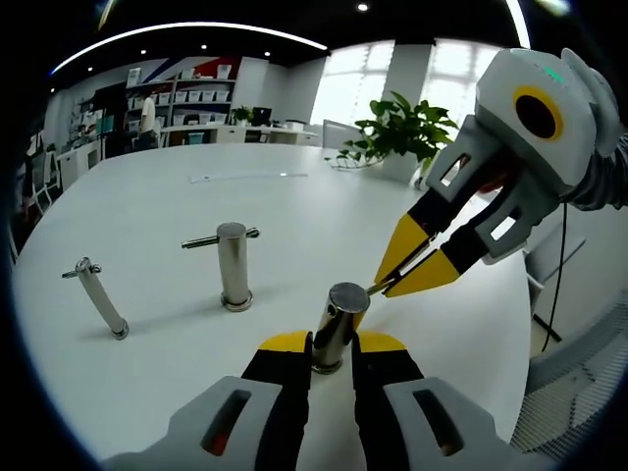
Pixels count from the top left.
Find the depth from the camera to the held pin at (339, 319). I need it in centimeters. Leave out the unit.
9.0
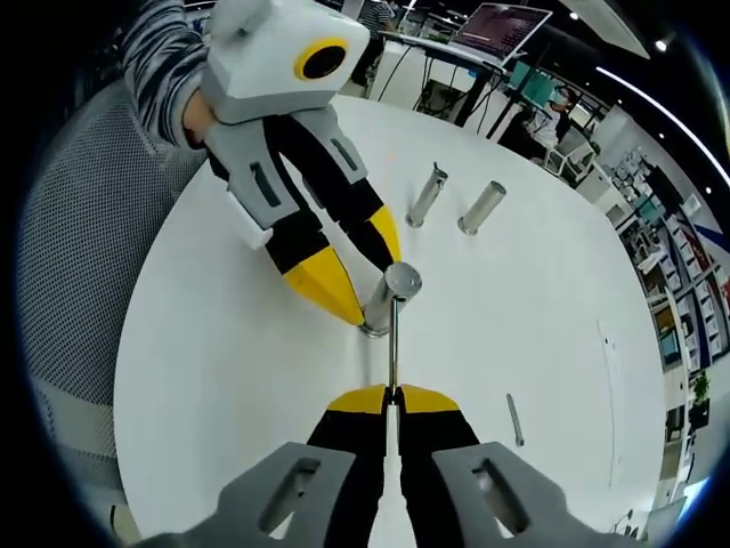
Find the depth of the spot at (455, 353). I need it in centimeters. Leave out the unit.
17.6
